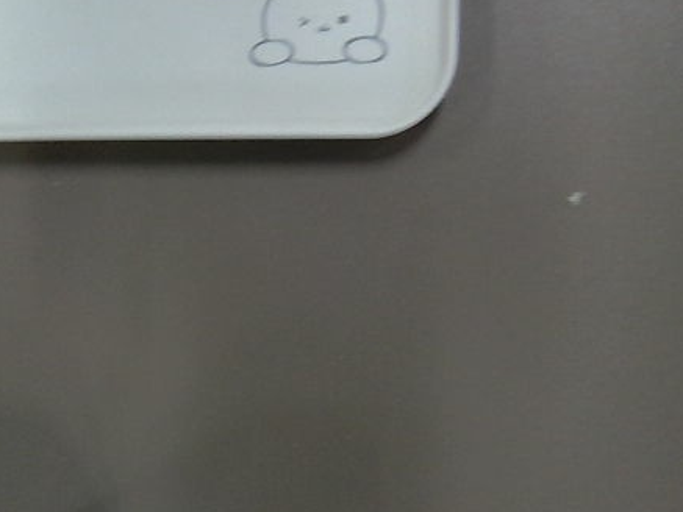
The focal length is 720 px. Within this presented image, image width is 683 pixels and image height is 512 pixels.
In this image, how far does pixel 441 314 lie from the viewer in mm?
301

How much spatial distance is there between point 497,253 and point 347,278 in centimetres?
6.2

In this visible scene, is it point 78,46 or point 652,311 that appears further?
point 78,46

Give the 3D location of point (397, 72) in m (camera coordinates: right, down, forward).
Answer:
(0.024, -0.079, 0.310)

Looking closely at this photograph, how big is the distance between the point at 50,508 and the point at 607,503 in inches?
9.01

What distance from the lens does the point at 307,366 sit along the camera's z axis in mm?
303

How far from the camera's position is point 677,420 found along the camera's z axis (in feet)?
0.944

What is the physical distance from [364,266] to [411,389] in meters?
0.054

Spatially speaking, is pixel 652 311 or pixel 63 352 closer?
pixel 652 311

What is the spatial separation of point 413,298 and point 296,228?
0.190ft

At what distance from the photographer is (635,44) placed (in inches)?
11.97

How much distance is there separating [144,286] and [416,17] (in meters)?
0.166

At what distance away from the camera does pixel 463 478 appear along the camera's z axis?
11.53 inches

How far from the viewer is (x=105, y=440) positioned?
30.8 cm

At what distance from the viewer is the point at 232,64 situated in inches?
12.53

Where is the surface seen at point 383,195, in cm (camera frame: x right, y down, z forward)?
(1.8, -2.6, 30.8)

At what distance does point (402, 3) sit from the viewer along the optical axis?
31.3cm

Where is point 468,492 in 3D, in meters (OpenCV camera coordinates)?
(0.050, 0.094, 0.292)

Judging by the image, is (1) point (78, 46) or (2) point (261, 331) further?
(1) point (78, 46)

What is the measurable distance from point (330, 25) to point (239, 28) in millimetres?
41

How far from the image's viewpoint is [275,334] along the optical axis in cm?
30.6
